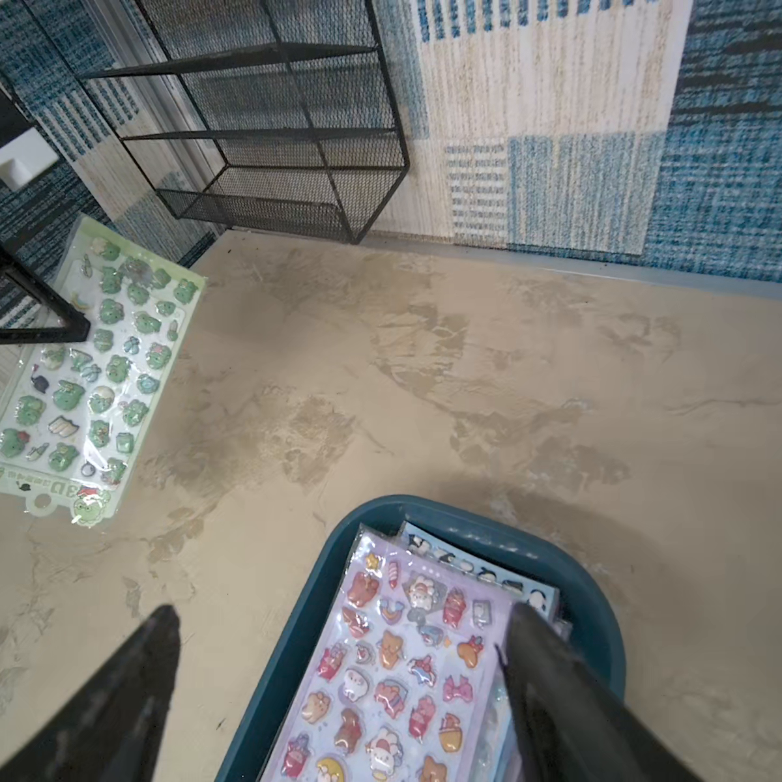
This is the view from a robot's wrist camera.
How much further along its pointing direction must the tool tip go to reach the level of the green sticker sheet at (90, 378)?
232mm

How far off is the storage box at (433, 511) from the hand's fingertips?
195mm

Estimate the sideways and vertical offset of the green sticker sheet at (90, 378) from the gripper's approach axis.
190mm to the left, 53mm down

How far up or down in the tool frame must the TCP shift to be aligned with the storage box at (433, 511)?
102mm down

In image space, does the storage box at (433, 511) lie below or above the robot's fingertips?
above

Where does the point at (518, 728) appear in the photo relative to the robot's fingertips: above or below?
below

